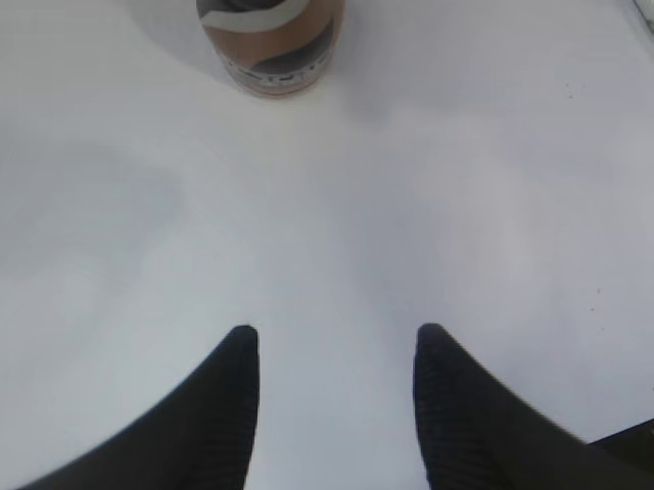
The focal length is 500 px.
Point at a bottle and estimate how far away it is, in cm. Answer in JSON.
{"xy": [273, 45], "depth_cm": 18.6}
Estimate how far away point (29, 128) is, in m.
0.270
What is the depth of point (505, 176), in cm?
28.7
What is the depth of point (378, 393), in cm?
29.2
